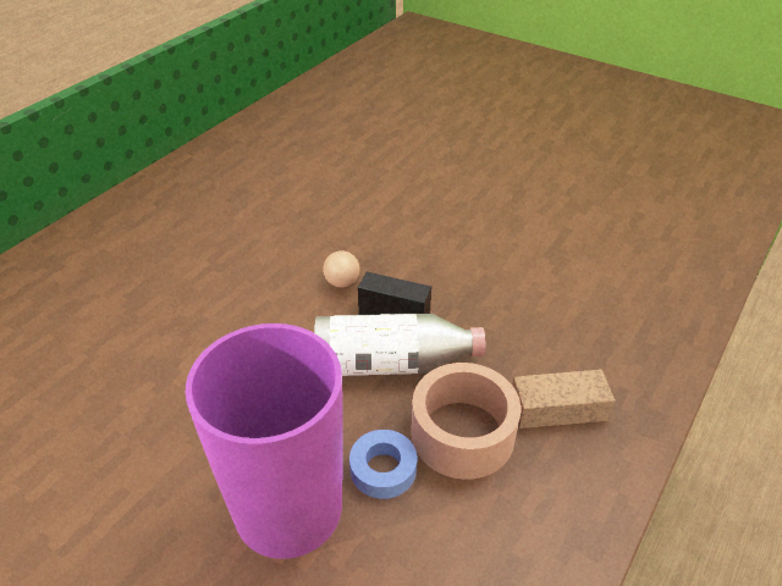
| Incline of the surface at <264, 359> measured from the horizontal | 88° |
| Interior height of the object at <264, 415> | 172mm |
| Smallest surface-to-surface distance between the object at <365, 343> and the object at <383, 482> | 67mm |
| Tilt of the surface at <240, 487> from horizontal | 87° |
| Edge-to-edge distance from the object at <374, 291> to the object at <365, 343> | 15mm |
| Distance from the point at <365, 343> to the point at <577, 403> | 211mm |
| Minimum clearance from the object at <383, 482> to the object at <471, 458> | 5mm |
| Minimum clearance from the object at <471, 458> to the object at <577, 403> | 6mm |
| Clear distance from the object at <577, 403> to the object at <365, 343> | 41mm |
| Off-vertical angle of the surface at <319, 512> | 3° |
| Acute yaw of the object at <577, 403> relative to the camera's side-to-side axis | 6° |
